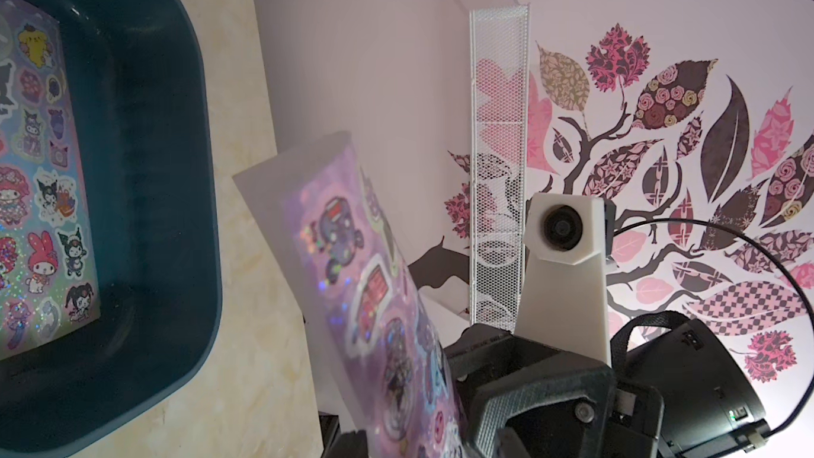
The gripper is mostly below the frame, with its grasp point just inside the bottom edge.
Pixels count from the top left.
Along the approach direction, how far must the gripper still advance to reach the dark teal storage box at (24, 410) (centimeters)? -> around 7.6 cm
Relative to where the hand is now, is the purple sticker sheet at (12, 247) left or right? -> left
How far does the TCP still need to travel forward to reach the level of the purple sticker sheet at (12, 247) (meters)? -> around 0.117 m
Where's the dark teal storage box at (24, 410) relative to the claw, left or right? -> left
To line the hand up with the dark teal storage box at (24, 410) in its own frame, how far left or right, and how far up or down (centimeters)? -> left 19.8 cm, down 7.7 cm
